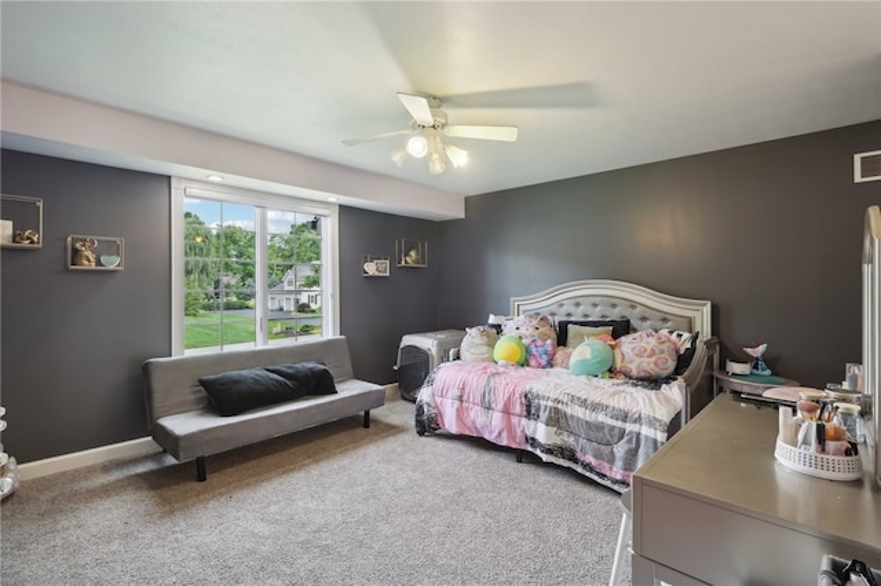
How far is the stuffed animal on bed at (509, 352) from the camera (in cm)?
361.5
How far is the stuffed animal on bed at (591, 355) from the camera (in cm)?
318.4
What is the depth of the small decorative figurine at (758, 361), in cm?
312.9
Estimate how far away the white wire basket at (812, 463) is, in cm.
104.8
